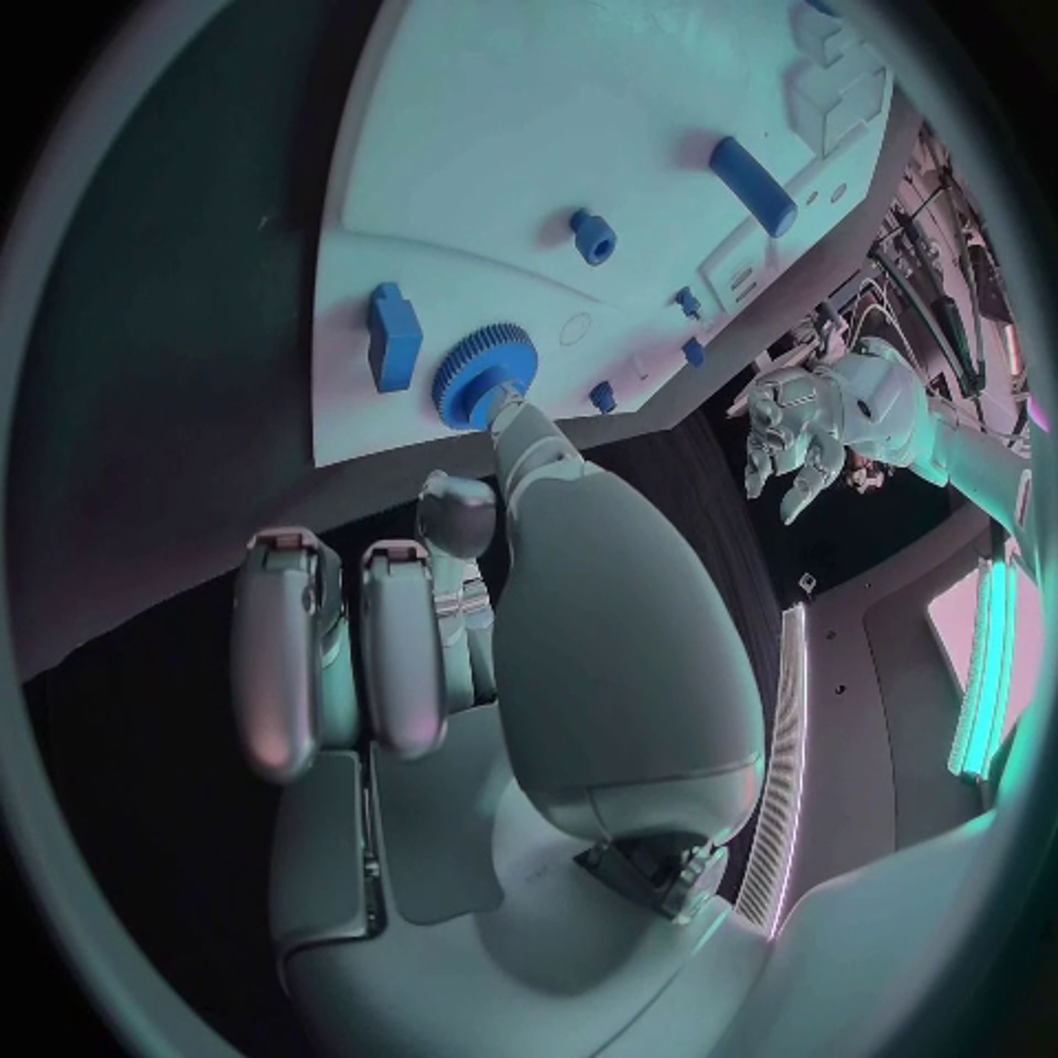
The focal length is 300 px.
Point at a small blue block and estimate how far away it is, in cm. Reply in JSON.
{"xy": [397, 331], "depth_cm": 7.6}
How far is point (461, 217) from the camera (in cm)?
6.6
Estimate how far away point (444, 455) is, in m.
0.224
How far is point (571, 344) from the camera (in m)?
0.175
